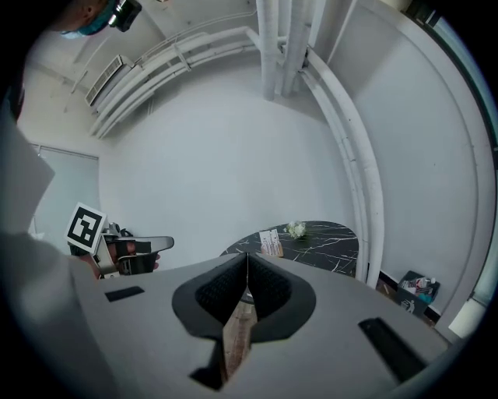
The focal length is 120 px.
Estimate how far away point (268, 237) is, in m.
0.560
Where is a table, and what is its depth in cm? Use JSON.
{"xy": [331, 243], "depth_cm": 46.5}
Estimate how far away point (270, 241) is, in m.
0.553
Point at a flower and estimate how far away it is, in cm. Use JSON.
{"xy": [296, 228], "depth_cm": 64.6}
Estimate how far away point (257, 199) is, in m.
1.055
